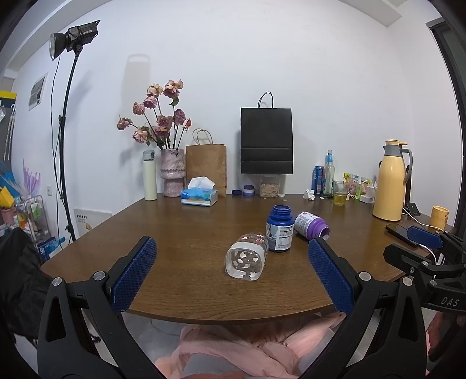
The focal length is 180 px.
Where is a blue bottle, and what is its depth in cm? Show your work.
Position in the image: (279, 227)
Endpoints: (278, 252), (280, 204)
Span in pixels = √((280 - 278)² + (252 - 204)²) = 48 px
True span ≈ 10.5 cm
Distance = focal length × true span / span in pixels = 180 × 10.5 / 48 = 39.4 cm
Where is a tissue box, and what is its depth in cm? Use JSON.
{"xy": [199, 196], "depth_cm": 72.0}
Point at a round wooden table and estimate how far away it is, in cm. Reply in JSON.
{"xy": [186, 238], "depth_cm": 42.7}
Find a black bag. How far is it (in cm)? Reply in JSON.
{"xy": [266, 140], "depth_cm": 80.9}
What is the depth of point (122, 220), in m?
0.507
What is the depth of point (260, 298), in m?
0.229
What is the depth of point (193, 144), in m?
0.933
